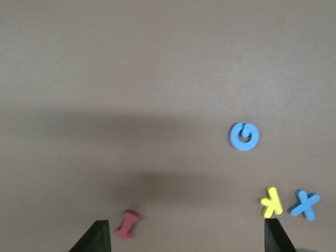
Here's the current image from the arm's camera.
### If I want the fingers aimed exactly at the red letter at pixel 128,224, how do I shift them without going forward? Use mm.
left 74, down 64

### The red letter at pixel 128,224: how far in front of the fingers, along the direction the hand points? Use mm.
126

